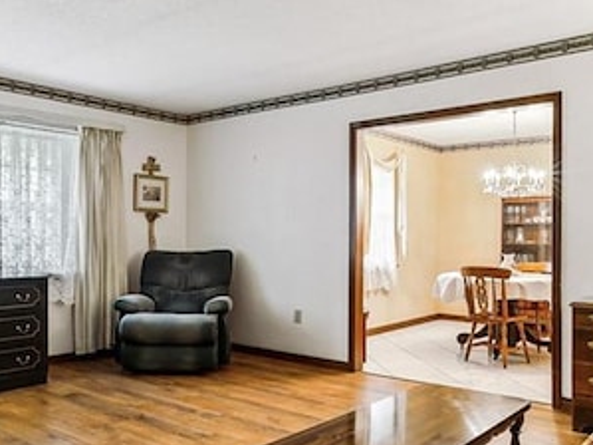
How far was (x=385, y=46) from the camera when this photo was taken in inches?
159

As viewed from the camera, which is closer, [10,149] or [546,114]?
[10,149]

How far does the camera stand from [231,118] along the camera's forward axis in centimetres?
588

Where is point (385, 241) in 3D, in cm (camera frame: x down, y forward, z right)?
(24, 721, 106)

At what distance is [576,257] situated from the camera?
12.9 feet

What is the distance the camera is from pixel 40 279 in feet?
14.5

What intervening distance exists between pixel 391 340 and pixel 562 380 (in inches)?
110

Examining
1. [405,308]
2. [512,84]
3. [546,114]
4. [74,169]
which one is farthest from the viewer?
[405,308]

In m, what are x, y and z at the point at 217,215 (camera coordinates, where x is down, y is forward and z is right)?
(-0.06, 6.00, -0.82)

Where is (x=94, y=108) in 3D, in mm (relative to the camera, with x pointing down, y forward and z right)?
(-1041, 5377, -1869)

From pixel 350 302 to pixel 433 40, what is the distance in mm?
2164

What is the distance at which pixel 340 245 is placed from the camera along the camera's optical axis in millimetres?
5070

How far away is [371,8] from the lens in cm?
336

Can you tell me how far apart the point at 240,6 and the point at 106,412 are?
2.58 metres

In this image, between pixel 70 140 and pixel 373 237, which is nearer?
pixel 70 140

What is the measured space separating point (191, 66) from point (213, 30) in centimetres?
80

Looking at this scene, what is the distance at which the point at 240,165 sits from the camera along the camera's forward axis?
5.79 m

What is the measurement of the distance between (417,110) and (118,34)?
230 cm

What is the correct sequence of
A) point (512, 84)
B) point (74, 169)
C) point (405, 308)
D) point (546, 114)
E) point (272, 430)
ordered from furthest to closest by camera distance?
1. point (405, 308)
2. point (546, 114)
3. point (74, 169)
4. point (512, 84)
5. point (272, 430)

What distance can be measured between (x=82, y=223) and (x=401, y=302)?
165 inches

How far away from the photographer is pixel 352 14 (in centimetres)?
345

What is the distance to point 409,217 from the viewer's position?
7800 mm

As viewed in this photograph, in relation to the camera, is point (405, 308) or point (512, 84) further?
point (405, 308)
